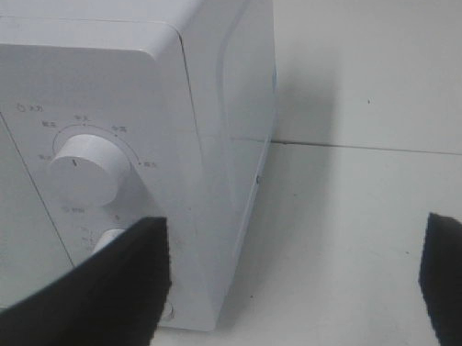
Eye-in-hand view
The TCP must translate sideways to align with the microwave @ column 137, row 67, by 73mm to the left.
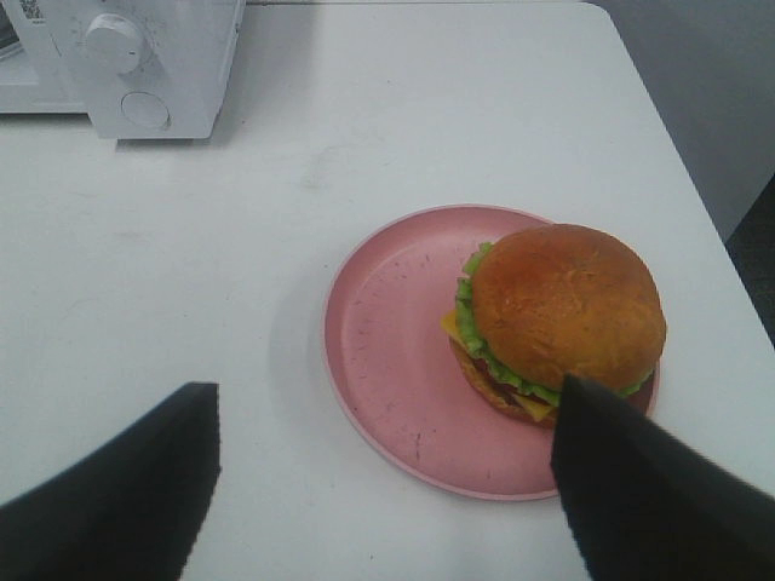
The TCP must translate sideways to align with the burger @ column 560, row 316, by 92mm to the right.
